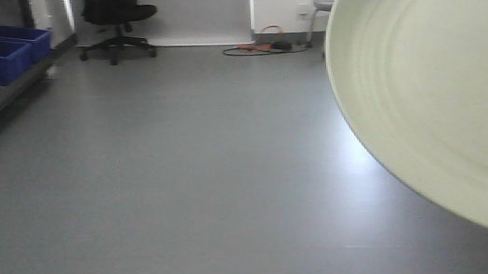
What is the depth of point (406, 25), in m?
0.273
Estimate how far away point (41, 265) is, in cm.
149.2
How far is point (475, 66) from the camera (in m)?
0.246
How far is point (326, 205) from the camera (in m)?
1.789
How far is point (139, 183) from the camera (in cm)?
194.6
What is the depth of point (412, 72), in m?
0.255
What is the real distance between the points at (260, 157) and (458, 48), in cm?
195.3
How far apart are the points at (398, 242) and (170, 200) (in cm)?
88.8
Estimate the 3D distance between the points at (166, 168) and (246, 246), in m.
0.725
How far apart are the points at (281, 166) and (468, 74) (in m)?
1.852
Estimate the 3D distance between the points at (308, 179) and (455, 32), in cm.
173.4
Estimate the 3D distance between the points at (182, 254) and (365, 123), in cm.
135.9
